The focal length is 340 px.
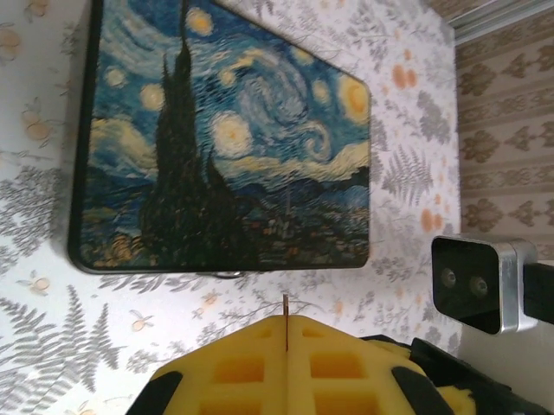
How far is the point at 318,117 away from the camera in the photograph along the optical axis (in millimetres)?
279

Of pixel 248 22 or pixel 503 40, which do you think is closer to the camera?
pixel 248 22

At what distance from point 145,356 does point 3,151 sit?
17.6cm

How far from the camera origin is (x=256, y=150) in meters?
0.236

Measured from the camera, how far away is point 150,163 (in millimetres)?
188

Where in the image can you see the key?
(286,310)

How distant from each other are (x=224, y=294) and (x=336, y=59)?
1.065ft

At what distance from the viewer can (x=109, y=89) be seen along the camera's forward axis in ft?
0.578

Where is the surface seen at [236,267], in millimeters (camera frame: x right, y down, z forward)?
(-28, 39, 221)

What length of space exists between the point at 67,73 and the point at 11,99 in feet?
0.132

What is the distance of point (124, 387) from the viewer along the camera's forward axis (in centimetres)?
25.1

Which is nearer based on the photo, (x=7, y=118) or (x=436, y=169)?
(x=7, y=118)

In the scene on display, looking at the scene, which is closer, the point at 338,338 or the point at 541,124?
the point at 338,338

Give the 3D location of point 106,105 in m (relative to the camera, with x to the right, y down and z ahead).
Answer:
(-0.091, -0.053, 0.175)

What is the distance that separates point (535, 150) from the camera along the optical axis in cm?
61.3

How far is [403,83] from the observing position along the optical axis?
1.780ft

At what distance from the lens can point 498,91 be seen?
666 millimetres

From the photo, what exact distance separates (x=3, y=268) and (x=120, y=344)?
0.309 ft
